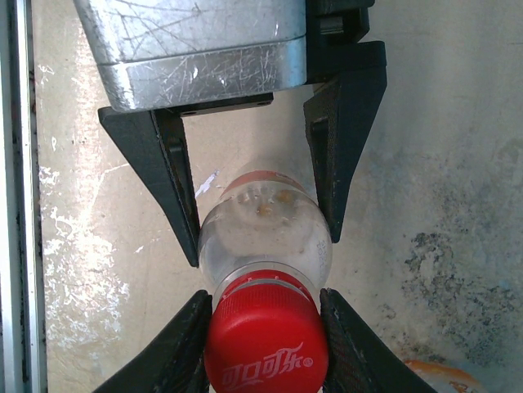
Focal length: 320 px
Would the red cap seen at column 265, row 347 need a longer hook than the bottle seen at column 265, row 246 to pull it in to the camera?
no
In a depth image where larger numbers mean farther from the camera, which would have the smaller value, the red cap seen at column 265, row 347 or the bottle seen at column 265, row 246?
the red cap
